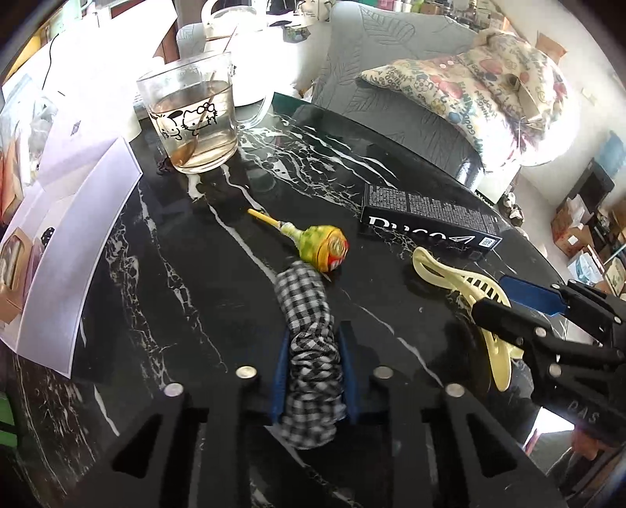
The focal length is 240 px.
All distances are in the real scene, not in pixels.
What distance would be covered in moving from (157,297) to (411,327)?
0.165m

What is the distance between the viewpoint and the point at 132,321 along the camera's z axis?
0.418ft

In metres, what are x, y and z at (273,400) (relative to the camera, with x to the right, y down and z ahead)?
(-0.013, 0.045, 0.070)

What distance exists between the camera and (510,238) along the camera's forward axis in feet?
0.568

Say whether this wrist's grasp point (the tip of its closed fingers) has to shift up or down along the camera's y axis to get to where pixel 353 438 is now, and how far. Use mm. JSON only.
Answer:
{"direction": "down", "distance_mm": 56}

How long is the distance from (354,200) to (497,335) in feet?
0.467

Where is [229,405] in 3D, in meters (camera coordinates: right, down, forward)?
(-0.025, 0.044, 0.062)

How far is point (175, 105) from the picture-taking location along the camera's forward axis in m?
0.133

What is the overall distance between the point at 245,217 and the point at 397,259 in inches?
4.49

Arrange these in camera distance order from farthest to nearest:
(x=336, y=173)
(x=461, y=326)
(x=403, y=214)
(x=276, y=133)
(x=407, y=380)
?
1. (x=276, y=133)
2. (x=336, y=173)
3. (x=403, y=214)
4. (x=461, y=326)
5. (x=407, y=380)

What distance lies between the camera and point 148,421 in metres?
0.050

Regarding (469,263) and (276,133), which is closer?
(469,263)

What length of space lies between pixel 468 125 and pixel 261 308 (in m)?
0.337

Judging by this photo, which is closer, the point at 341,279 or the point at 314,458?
the point at 314,458

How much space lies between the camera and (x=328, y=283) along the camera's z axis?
147mm

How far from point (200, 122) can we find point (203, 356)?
0.573 feet

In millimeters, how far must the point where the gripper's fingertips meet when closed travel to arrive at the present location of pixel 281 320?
17

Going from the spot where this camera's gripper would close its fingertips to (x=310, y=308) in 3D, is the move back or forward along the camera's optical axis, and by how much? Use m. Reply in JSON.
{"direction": "back", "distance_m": 0.018}

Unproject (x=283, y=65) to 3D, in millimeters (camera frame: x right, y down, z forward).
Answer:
(-244, -1694, 1511)

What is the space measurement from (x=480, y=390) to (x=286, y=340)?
126 millimetres

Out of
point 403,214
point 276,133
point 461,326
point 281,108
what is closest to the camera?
point 461,326

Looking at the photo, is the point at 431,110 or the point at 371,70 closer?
the point at 431,110

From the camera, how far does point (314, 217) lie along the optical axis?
17.4 centimetres

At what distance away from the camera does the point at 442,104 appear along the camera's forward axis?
0.774 ft

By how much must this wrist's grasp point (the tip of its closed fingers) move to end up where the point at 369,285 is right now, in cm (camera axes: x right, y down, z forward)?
(3.6, -2.2, 1.6)

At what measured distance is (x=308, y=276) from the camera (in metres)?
0.123

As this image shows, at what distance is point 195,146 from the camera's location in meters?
0.175
